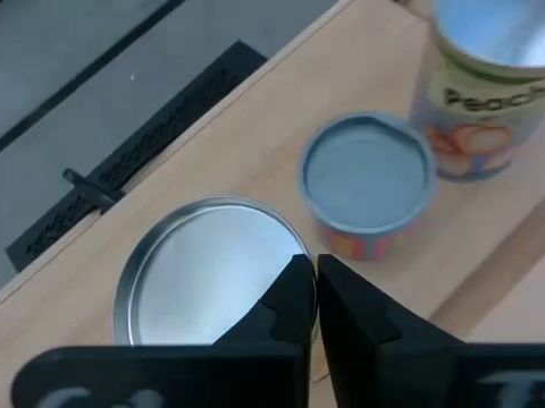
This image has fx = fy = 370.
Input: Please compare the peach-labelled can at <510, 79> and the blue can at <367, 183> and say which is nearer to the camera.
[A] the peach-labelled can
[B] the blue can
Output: [A]
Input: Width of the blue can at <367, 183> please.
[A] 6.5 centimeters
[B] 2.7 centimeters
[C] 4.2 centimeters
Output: [A]
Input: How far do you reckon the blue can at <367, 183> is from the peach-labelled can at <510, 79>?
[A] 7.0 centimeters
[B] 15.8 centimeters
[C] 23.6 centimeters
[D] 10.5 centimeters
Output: [A]
